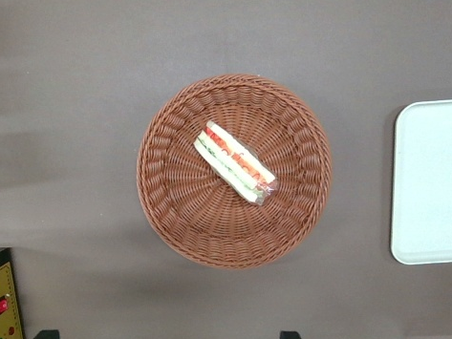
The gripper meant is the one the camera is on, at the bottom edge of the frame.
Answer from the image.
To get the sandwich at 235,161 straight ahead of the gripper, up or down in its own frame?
Go up.

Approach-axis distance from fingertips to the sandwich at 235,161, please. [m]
Looks like 0.365 m.

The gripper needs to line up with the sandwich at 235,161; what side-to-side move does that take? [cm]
6.3 cm to the right or so.

